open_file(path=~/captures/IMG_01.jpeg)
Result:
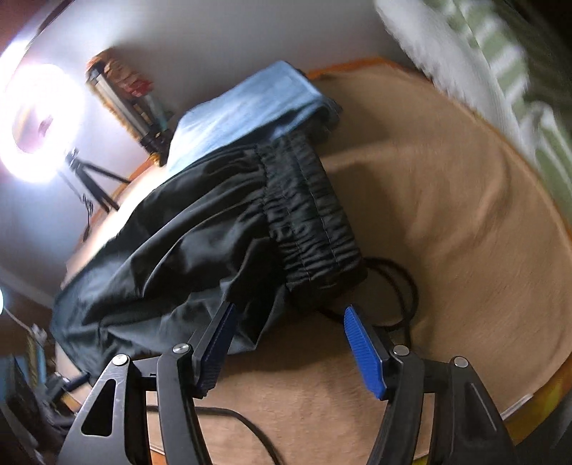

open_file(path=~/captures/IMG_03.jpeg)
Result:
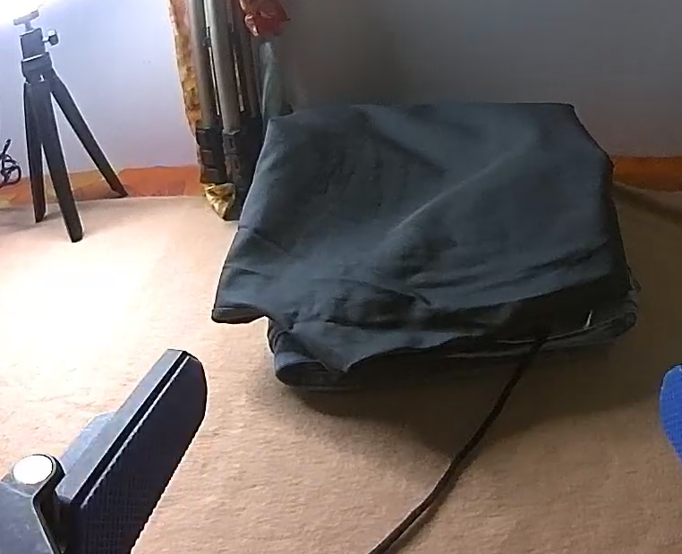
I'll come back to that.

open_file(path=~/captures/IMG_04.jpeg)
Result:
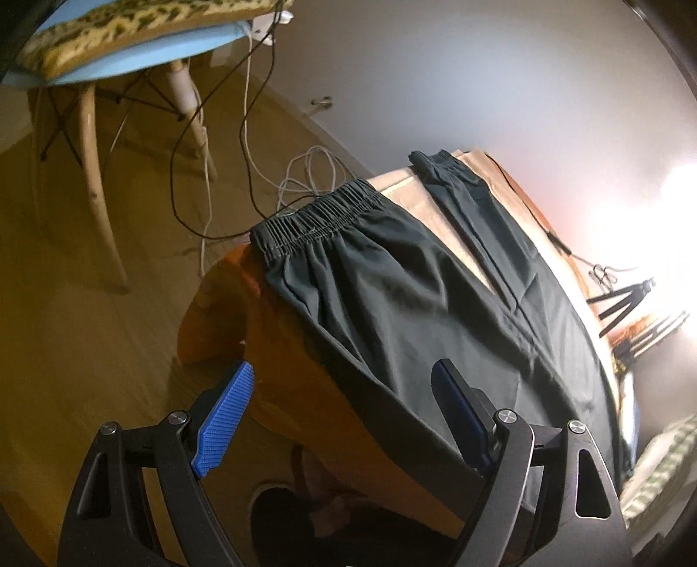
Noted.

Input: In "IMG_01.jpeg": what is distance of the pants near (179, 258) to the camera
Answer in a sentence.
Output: The pants near (179, 258) has a depth from the camera of 6.8 in.
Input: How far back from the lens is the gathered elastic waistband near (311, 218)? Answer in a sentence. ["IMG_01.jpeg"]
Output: From where the picture was taken, the gathered elastic waistband near (311, 218) is about 6.1 in away.
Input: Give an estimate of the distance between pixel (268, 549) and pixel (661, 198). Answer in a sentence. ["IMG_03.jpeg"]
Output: The straight-line distance between pixel (268, 549) and pixel (661, 198) is 17.5 in.
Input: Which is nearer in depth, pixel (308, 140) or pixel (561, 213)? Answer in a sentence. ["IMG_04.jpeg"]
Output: In the depth comparison of pixel (308, 140) and pixel (561, 213), the closer one is pixel (561, 213).
